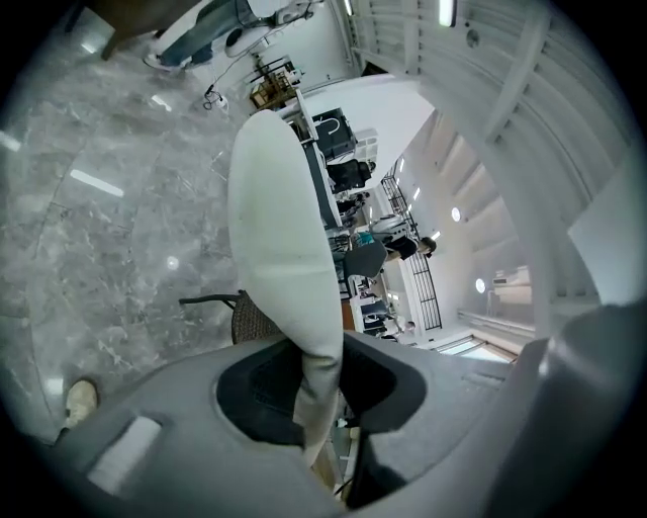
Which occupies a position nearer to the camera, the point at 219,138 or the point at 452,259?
the point at 219,138

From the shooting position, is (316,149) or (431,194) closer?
(316,149)

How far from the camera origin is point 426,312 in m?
5.538

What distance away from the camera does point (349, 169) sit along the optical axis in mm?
2335

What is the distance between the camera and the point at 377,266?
4.244 ft

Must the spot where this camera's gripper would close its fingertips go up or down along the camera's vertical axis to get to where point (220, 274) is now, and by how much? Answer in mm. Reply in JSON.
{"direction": "down", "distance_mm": 59}

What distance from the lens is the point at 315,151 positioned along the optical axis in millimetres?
1187

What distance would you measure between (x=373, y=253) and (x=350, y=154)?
2161mm

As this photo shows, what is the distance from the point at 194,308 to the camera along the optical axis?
66.6cm

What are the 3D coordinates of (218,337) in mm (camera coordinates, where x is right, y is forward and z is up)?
(-613, 755, -478)

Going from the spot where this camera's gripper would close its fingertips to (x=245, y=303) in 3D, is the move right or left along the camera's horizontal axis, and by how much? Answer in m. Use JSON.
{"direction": "left", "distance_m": 0.316}

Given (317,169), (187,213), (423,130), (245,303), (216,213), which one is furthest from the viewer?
(423,130)

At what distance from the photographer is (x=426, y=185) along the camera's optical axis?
5898 mm

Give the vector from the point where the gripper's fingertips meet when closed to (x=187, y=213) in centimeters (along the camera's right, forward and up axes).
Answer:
(-81.3, 62.0, 31.8)

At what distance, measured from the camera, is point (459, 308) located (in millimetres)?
4949

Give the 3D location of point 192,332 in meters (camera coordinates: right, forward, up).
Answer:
(-0.669, 0.609, -0.389)

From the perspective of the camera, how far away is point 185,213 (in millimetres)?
715

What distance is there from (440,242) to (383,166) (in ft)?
13.335

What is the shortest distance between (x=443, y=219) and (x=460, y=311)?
401.8 cm

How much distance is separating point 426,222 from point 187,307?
26.227 feet

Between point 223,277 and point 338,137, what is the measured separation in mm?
2595

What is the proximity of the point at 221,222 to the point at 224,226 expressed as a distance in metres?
0.038

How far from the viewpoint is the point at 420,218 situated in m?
6.292

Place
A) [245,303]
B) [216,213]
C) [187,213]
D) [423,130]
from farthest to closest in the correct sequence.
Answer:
[423,130] > [216,213] > [187,213] > [245,303]

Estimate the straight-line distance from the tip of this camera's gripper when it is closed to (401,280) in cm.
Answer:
720.2

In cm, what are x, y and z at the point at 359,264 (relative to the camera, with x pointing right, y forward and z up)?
(36.0, 141.4, -6.4)

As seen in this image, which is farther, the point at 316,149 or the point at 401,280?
the point at 401,280
